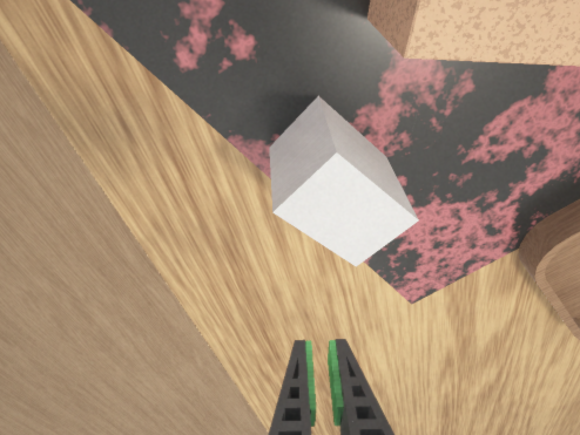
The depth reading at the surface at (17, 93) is 115cm.
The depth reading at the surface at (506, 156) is 27cm.
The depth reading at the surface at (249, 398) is 47cm.
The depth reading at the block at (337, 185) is 19cm.
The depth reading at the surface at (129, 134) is 24cm.
